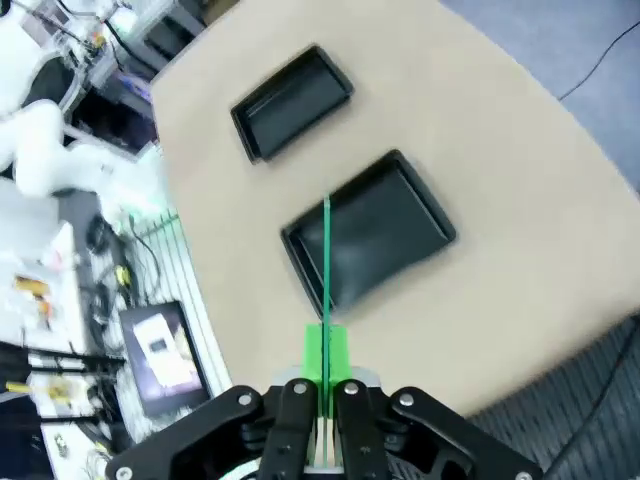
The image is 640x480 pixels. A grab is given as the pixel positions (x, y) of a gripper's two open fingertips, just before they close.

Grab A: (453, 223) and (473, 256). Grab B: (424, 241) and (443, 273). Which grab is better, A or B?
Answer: B

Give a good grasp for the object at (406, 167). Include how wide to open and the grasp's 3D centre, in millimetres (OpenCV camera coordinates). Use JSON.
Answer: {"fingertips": [[415, 205], [438, 190]], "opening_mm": 34, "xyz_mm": [130, -64, 417]}

